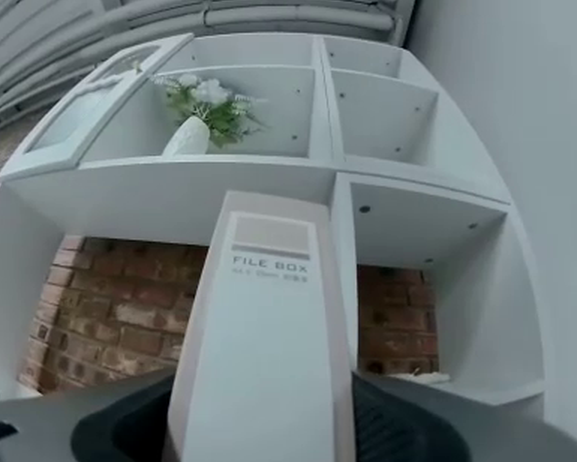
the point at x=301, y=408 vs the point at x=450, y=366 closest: The point at x=301, y=408.
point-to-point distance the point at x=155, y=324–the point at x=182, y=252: 7.5 in.
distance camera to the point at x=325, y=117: 13.8 in.
